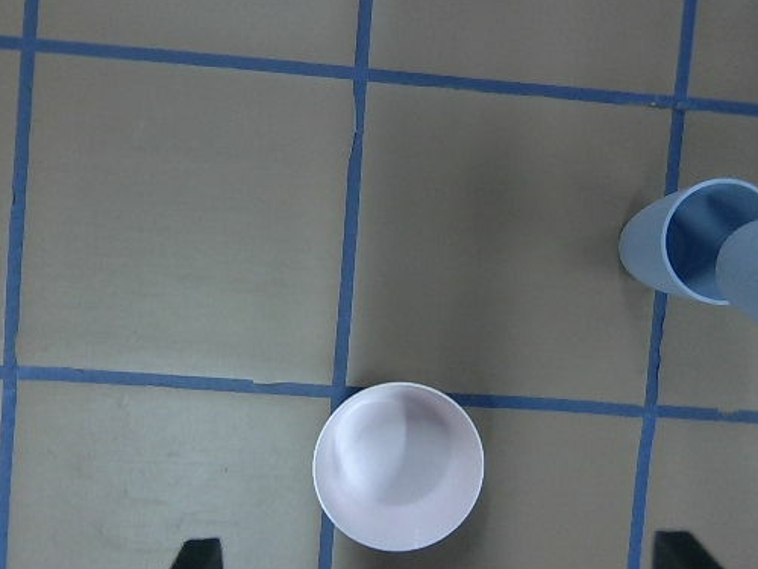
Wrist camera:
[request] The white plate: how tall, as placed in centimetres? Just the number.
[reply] 3.9
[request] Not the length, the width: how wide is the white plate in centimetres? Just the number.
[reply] 11.9
